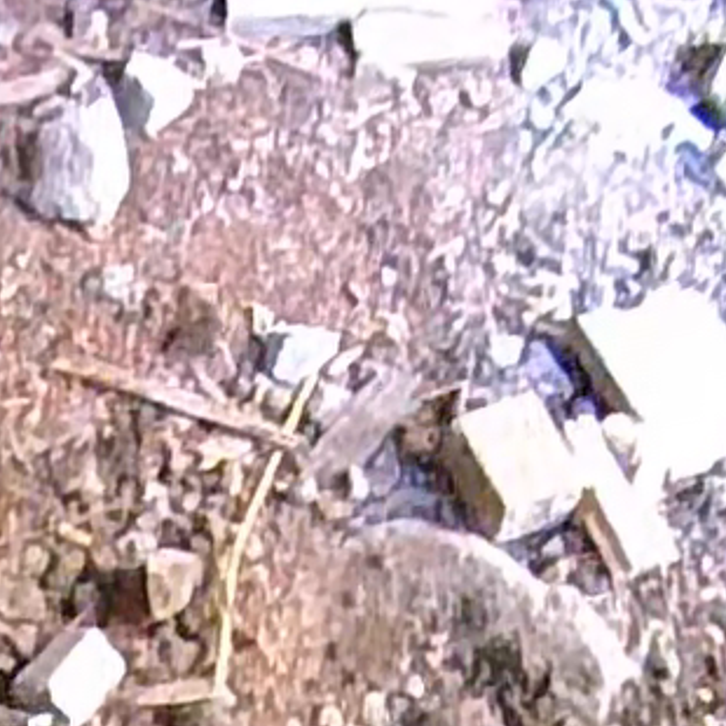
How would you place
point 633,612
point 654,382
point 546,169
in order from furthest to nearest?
1. point 546,169
2. point 654,382
3. point 633,612

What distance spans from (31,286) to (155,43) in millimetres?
176

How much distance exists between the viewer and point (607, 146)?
0.818 meters

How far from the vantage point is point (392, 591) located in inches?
26.11

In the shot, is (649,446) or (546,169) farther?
(546,169)

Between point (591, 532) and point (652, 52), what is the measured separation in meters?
0.325

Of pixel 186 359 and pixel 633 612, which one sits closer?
pixel 633 612

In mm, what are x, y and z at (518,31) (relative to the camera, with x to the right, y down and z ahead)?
(91, -195, 856)

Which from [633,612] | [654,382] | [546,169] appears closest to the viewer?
[633,612]

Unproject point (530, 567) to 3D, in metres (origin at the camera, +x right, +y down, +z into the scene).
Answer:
(0.078, 0.095, 0.663)

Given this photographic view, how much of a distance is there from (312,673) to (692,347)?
0.262 m

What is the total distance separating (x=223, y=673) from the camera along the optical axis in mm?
643

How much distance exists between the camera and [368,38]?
33.02 inches

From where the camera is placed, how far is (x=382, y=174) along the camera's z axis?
81.3 cm

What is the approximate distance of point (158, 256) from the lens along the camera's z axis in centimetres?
77.8

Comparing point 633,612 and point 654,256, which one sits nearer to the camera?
point 633,612

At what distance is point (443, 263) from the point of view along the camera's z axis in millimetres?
775

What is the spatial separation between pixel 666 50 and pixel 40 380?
0.412m

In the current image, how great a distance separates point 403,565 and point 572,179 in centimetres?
26.0

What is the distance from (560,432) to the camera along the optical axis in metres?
0.679

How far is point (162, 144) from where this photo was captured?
2.660 ft

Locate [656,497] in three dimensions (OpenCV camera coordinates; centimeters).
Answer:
(14.2, 6.5, 69.6)

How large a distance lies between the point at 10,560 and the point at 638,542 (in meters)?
0.297
